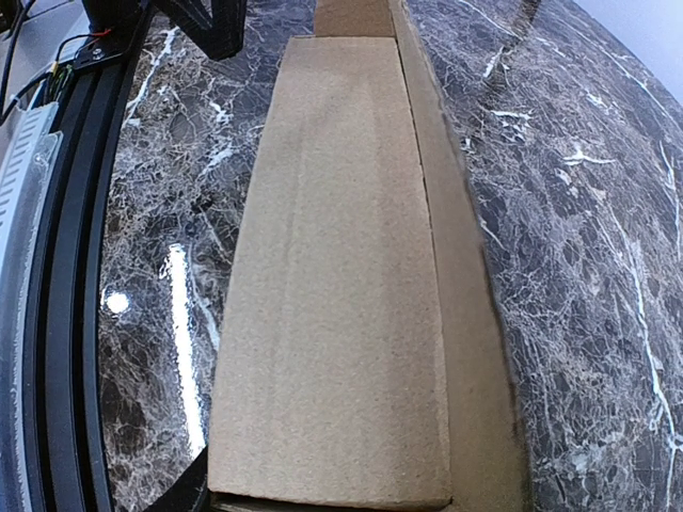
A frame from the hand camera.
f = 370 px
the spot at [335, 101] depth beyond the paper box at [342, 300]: 38 mm
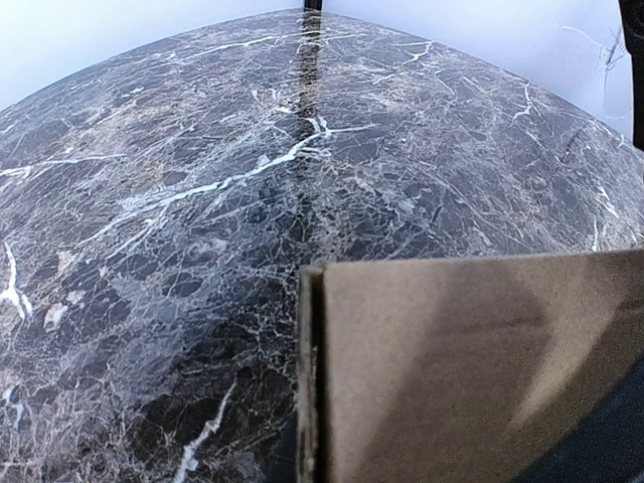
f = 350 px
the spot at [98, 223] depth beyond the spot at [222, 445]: 67 mm
